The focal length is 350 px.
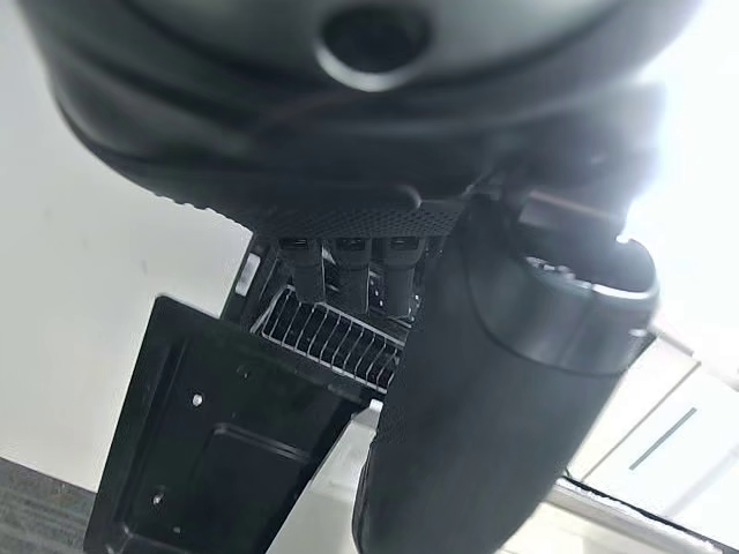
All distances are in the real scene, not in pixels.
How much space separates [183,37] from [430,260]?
0.109 meters

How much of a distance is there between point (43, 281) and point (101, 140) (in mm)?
608

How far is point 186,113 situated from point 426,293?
51 mm

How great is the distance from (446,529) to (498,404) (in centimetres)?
3.6

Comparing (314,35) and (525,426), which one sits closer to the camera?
(314,35)

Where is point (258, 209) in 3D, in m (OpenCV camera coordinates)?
(-0.026, -0.017, 0.070)

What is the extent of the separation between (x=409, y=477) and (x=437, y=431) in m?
0.016

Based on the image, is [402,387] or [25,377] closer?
[402,387]

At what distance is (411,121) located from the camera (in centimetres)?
4.9

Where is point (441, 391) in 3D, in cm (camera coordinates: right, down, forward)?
(1.1, 2.0, 6.9)

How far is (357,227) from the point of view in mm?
78

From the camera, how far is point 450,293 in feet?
0.213

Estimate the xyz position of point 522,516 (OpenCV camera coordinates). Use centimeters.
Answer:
(2.9, 4.8, 7.5)

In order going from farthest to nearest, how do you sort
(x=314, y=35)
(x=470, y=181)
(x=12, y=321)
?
(x=12, y=321), (x=470, y=181), (x=314, y=35)

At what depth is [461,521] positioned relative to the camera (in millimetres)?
76

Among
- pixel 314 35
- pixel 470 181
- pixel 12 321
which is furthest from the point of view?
pixel 12 321

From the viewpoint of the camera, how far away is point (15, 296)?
19.30 inches

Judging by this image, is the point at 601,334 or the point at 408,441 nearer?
the point at 601,334

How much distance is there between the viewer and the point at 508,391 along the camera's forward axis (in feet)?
0.201

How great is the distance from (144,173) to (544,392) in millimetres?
79

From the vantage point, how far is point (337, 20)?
1.49 inches

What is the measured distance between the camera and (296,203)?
0.067 meters

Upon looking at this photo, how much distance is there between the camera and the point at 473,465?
0.227ft
